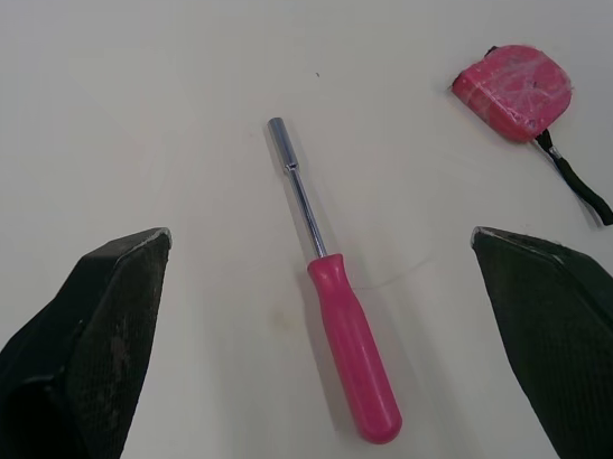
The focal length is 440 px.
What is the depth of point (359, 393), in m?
0.198
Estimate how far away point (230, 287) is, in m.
0.229
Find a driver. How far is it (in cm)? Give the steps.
Pixel: (335, 309)
Opposite edges: (277, 118), (385, 443)
Span in pixels = √((385 − 277)² + (443 − 118)²) = 342 px
Physical span ≈ 17.8 cm
Depth = focal length × physical span / span in pixels = 440 × 17.8 / 342 = 22.9 cm
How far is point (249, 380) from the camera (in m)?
0.213
